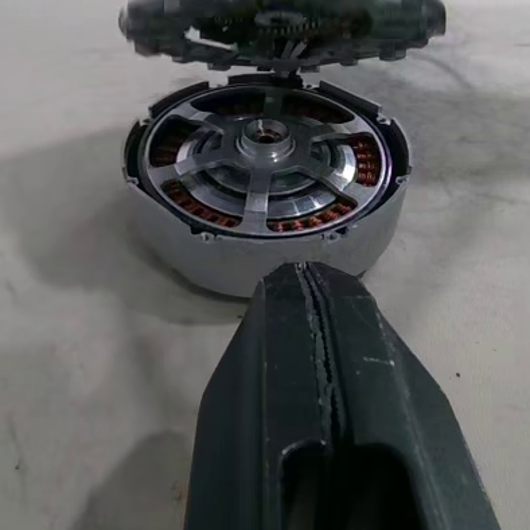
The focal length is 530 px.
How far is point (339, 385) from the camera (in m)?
0.063
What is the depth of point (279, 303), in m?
0.078
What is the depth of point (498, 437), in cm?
13.4
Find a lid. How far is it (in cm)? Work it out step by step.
Pixel: (280, 18)
Edge pixels: (120, 19), (444, 19)
Apparent span = 444 - 120 = 324 px
Actual span ≈ 8.7 cm
Distance from the camera = focal length · actual span / apparent span = 530 · 8.7 / 324 = 14.2 cm
